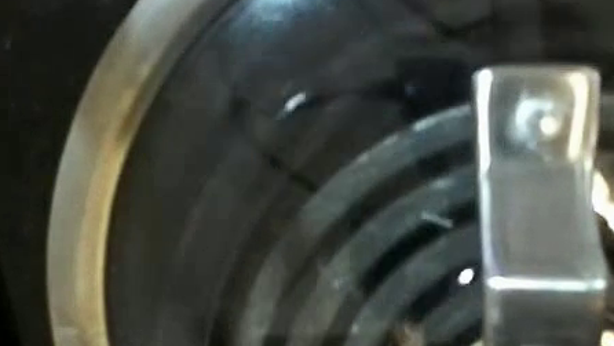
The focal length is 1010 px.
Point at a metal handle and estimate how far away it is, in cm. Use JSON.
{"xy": [537, 102], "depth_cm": 15.9}
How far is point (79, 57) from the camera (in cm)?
22.3
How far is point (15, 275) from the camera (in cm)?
23.8
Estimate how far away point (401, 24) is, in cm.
19.8
